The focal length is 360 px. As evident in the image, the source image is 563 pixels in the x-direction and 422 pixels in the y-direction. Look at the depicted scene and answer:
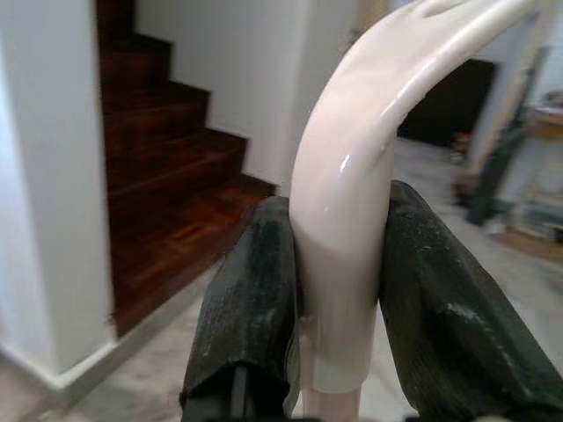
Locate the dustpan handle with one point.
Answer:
[347, 229]

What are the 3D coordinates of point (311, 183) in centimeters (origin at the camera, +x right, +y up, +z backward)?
(0.6, 0.4, -7.0)

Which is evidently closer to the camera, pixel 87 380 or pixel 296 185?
pixel 296 185

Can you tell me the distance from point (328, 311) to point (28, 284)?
2.820ft

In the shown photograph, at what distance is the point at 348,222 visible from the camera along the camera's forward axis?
6.7cm

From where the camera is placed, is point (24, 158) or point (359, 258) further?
point (24, 158)

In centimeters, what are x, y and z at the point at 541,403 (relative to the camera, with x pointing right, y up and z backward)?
(6.2, -4.8, -8.6)

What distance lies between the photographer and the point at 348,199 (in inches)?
2.59

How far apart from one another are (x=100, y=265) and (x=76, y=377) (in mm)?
276

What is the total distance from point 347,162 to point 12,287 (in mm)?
944

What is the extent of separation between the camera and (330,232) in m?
0.069

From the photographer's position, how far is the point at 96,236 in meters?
0.796

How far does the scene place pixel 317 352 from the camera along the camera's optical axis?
86 mm

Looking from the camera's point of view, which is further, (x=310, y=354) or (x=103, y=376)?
(x=103, y=376)

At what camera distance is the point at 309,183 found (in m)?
0.071

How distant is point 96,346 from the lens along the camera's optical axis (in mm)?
911

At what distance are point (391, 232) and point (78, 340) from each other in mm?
979

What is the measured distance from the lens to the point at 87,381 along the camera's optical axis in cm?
83.9
